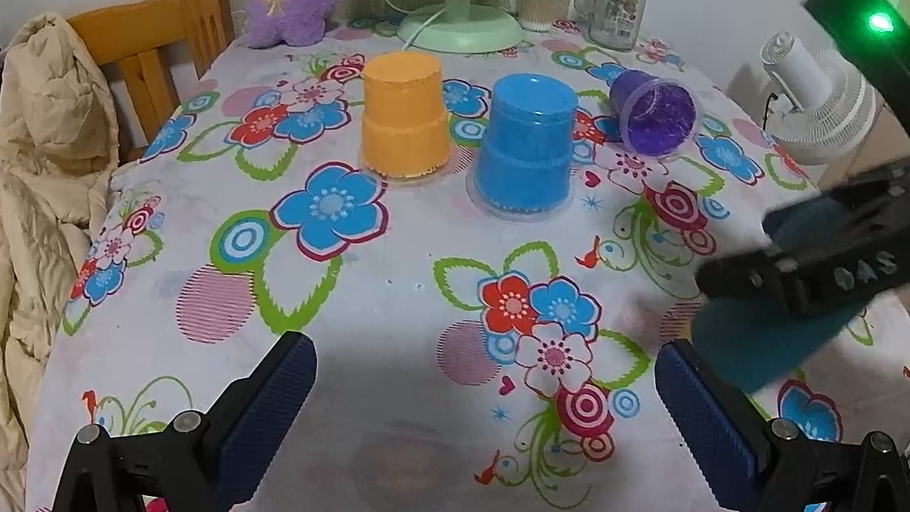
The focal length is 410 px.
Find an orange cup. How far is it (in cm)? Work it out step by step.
Pixel: (404, 122)
Opposite edges: (361, 114), (448, 114)
Size in pixels = 448 - 361 = 87 px
Real size ≈ 5.9 cm
Distance from the camera = focal length × real size / size in pixels = 410 × 5.9 / 87 = 27.8 cm
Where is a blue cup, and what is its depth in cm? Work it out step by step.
Pixel: (526, 151)
Opposite edges: (481, 141), (573, 151)
Size in pixels = √((573 - 481)² + (151 - 141)²) = 93 px
Real size ≈ 5.9 cm
Distance from the camera = focal length × real size / size in pixels = 410 × 5.9 / 93 = 26.0 cm
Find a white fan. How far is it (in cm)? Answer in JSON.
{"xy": [817, 98], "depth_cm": 58.7}
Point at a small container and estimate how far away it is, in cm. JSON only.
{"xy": [538, 4], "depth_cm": 54.0}
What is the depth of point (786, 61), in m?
0.570
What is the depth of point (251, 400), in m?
0.074
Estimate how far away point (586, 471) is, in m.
0.158
